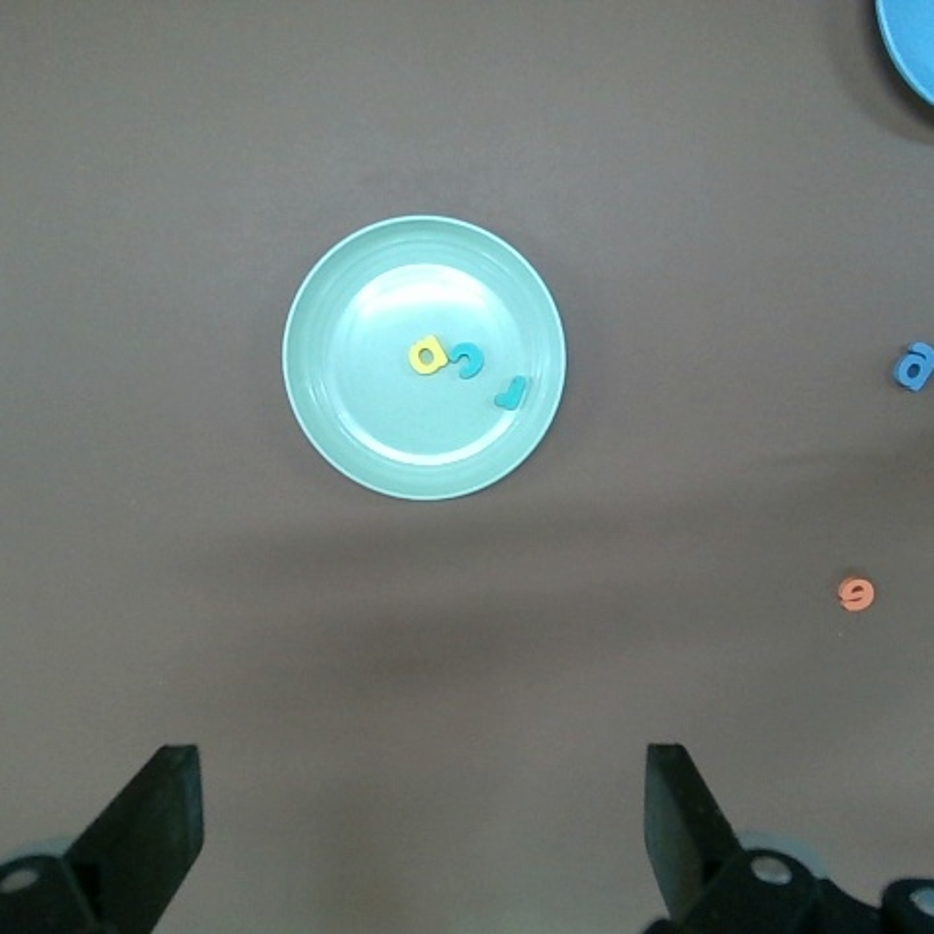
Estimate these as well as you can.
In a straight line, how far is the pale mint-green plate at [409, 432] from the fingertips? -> approximately 402 millimetres
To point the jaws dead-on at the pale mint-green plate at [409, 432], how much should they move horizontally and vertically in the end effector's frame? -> 37 millimetres to the left, 59 millimetres up
